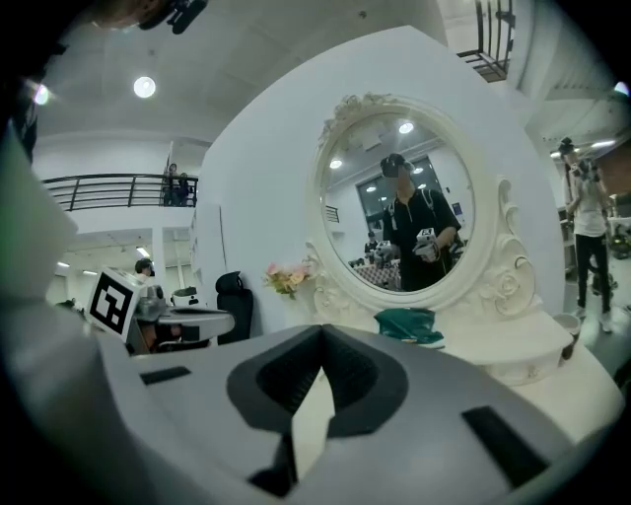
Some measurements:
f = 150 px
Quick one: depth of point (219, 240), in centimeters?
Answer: 137.1
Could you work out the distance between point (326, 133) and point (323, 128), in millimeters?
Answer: 22
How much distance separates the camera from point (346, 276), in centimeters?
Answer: 46.2
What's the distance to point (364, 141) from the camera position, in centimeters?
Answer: 42.6
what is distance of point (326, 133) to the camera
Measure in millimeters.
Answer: 459
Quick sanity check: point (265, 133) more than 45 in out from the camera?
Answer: nope
